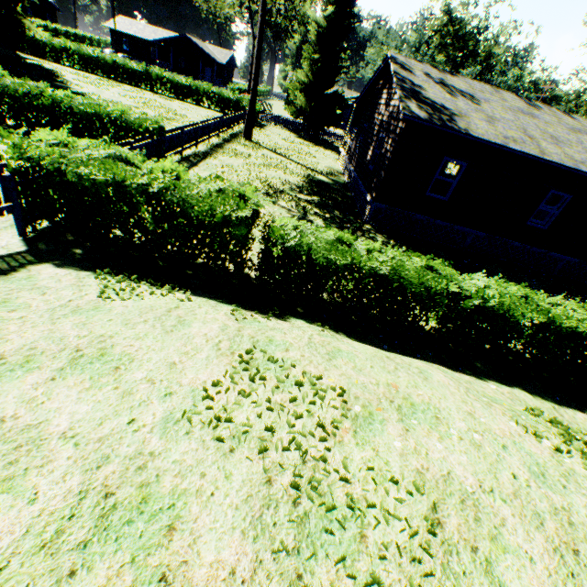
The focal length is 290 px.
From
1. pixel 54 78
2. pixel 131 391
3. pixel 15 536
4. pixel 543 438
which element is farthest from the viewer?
pixel 54 78

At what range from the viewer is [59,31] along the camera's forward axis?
54.3 meters

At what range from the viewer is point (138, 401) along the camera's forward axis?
121 inches

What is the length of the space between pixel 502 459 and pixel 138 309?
5.33 metres

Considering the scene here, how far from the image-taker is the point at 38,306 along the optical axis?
4.52m

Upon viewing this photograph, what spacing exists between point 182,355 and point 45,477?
1753 mm

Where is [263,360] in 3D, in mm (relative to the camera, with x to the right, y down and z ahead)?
(-417, 944, 4109)

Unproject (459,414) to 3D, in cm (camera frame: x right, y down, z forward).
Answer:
(222, 162, 394)

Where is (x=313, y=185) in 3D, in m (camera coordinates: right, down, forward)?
(1.14, -6.21, 16.91)

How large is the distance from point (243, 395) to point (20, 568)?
1.98 metres

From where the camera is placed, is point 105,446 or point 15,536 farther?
point 105,446

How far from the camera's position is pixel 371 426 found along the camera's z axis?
3.42 m

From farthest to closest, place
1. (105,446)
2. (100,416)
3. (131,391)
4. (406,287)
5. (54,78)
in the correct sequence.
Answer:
(54,78)
(406,287)
(131,391)
(100,416)
(105,446)

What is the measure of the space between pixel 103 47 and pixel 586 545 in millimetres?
97786

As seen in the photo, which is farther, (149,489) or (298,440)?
(298,440)

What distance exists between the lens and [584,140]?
43.0 feet

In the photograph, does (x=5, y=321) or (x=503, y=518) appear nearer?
(x=503, y=518)

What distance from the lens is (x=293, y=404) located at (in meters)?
3.45

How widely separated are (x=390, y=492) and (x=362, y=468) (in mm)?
301

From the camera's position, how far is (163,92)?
105ft

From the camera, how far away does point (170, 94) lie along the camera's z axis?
106ft

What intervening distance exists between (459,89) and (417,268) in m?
12.2

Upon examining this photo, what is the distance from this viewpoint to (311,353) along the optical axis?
4508 millimetres
